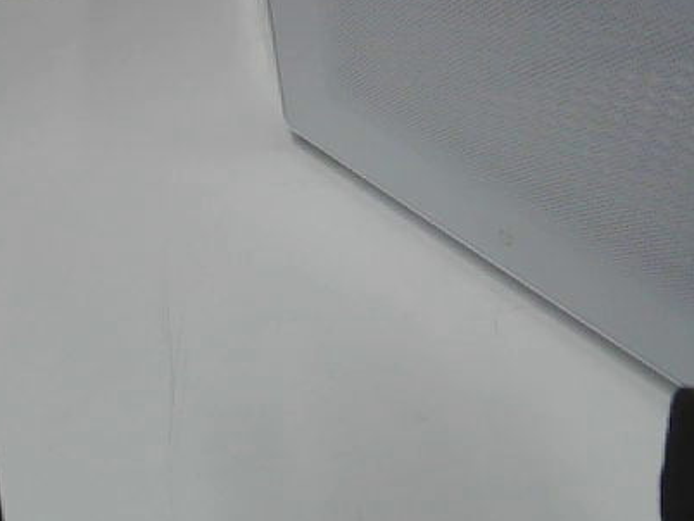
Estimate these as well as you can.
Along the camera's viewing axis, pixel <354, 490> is 39.6 cm out.
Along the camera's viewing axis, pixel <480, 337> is 44.5 cm out.
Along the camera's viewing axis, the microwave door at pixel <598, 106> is 33.7 cm out.
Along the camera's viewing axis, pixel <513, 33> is 34.9 cm out.
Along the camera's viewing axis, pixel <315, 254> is 49.0 cm out.
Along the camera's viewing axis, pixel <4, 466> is 41.9 cm out.
